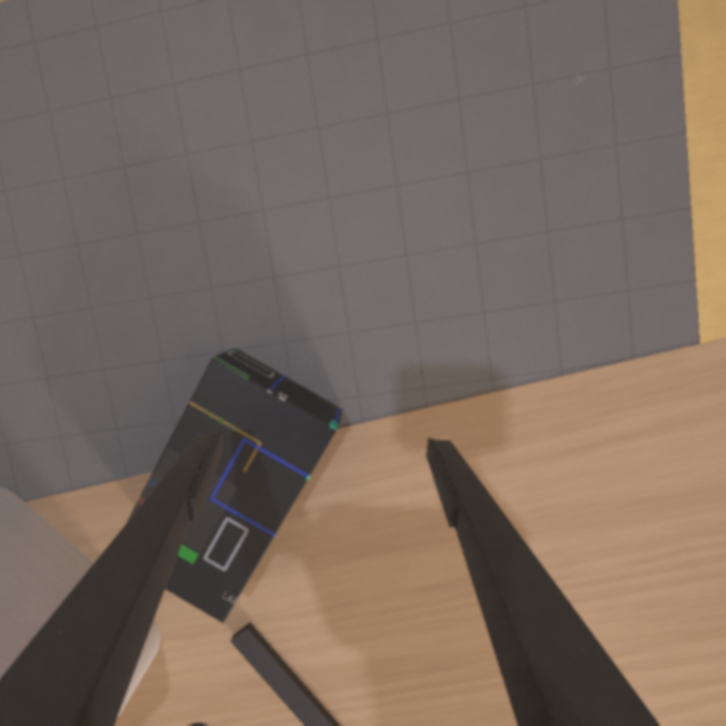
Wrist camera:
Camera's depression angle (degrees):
82
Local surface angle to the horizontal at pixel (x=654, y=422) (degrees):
0
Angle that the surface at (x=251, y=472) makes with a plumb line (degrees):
90
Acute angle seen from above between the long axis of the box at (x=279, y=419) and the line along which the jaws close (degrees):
62
